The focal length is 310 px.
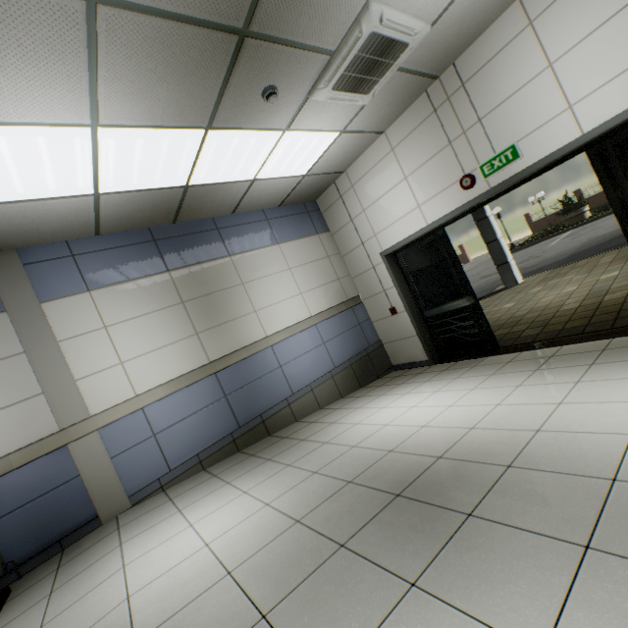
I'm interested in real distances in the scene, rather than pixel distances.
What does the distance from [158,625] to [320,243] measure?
5.67 m

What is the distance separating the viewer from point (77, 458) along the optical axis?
3488mm

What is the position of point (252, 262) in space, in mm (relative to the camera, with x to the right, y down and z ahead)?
(-1051, -882, 5379)

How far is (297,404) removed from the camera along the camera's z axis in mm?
5129

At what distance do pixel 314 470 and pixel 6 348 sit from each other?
3.57 metres

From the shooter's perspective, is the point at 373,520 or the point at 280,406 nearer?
the point at 373,520

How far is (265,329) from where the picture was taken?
5.18m

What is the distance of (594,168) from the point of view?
3.54m

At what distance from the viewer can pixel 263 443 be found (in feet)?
14.6

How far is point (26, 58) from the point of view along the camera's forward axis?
75.9 inches

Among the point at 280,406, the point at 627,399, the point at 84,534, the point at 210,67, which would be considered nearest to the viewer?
the point at 627,399

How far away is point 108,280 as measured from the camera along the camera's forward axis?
4133 millimetres

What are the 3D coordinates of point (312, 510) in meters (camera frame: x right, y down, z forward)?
(-0.01, 1.40, 2.23)

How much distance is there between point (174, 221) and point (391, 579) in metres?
4.88

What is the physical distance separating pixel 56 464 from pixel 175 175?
3472 mm

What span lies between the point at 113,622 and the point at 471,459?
7.85ft

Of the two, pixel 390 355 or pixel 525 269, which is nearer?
pixel 390 355

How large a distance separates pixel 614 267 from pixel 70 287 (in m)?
9.74

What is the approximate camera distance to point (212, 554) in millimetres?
2111

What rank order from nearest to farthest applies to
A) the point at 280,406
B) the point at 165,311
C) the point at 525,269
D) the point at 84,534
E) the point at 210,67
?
the point at 210,67 < the point at 84,534 < the point at 165,311 < the point at 280,406 < the point at 525,269

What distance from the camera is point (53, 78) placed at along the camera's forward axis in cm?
210

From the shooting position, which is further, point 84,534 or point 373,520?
point 84,534

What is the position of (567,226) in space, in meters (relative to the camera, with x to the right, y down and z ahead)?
(16.30, -5.64, 20.17)
